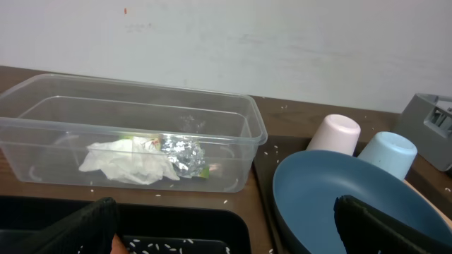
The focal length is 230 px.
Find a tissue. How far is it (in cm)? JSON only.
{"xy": [124, 162], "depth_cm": 26.9}
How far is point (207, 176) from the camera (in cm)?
29.4
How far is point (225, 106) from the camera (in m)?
0.36
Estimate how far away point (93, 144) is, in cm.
24.8
